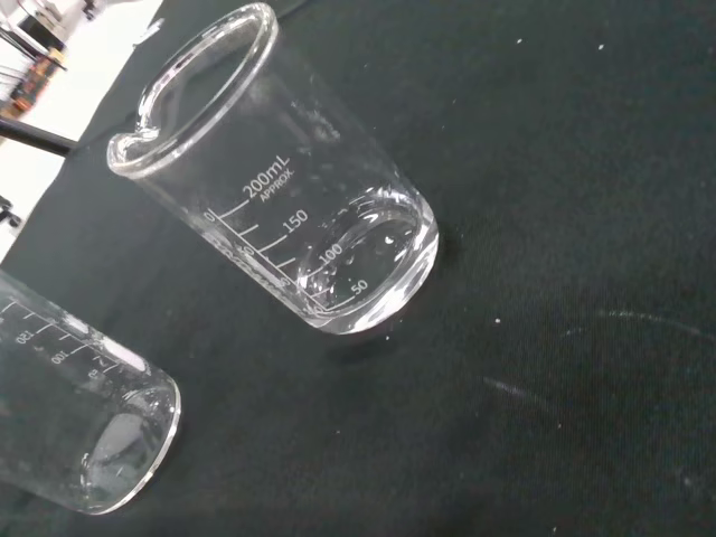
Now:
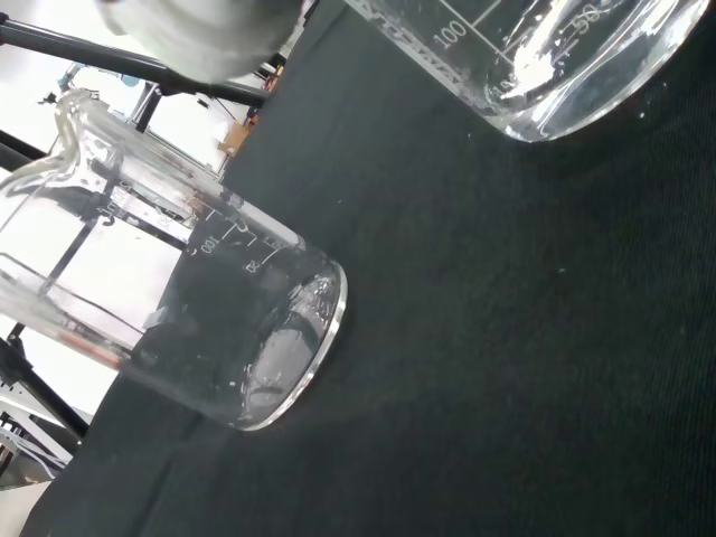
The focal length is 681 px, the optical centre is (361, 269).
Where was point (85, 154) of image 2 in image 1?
out of view
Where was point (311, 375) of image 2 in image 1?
[151, 473]
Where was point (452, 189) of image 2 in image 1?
[268, 341]
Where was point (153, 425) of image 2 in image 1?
out of view
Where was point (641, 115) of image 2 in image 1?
[387, 338]
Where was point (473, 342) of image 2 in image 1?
[281, 471]
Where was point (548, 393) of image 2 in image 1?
[326, 514]
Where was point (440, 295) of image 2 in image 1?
[258, 428]
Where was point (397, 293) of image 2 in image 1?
[225, 417]
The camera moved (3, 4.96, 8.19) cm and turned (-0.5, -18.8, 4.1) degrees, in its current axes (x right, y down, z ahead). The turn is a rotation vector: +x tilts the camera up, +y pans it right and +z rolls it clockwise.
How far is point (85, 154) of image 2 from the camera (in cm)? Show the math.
Same point in image 1: out of view, so can't triangulate
Depth by eye ≈ 17.3 cm
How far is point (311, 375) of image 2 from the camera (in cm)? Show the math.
Same point in image 1: (151, 473)
Lens distortion: small
Corrected for the turn = (151, 473) rotated by (0.5, 18.8, -4.1) degrees = (395, 464)
Parallax in y = 464 − 375 = 89 px
Pixels from centre = 464 − 269 = 195 px
Depth = (focal length × move down − pixels from centre × move ahead) / parallax = (681 × 4.96 − 195 × 8.19) / 89 = (3377.76 − 1597.05) / 89 = 1780.71 / 89 = 20.0 cm
